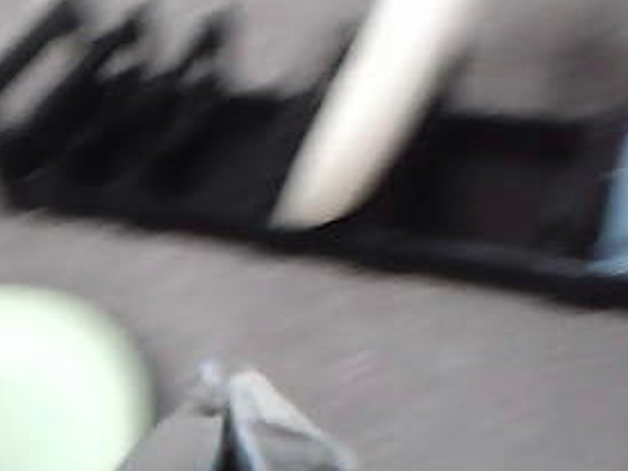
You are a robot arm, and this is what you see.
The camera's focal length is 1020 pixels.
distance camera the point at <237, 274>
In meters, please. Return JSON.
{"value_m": 0.512}
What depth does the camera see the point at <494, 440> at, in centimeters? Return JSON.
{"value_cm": 42.4}
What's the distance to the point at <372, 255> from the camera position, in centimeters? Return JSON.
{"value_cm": 49.6}
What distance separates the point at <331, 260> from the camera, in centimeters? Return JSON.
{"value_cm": 50.9}
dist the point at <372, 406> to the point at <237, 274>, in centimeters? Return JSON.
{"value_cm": 10.8}
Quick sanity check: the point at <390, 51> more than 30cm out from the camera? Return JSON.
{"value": true}
